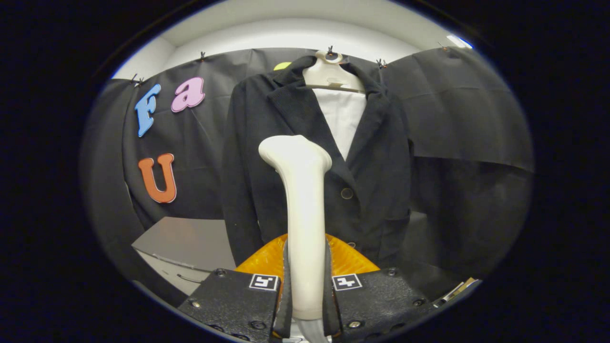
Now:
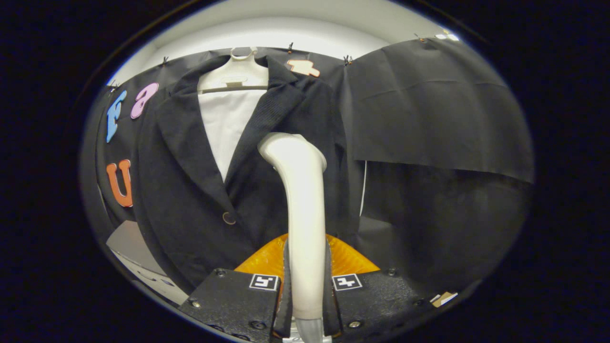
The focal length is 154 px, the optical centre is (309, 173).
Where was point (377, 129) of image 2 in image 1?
[416, 128]
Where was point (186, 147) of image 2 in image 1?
[315, 132]
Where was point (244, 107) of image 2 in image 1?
[352, 105]
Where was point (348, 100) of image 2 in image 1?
hidden
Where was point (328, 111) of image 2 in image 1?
[403, 115]
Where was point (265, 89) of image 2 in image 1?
[362, 93]
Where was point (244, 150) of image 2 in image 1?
[363, 140]
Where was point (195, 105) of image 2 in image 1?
[312, 98]
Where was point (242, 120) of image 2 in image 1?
[353, 116]
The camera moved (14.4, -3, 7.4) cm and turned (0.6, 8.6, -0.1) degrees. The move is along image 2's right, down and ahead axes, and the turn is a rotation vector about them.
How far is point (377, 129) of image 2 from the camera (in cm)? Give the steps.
Same point in image 1: (416, 128)
Lens distortion: too large to triangulate
Estimated depth ≈ 60.8 cm
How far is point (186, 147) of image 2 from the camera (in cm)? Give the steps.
Same point in image 1: (315, 132)
Lens distortion: too large to triangulate
Estimated depth ≈ 15.7 cm
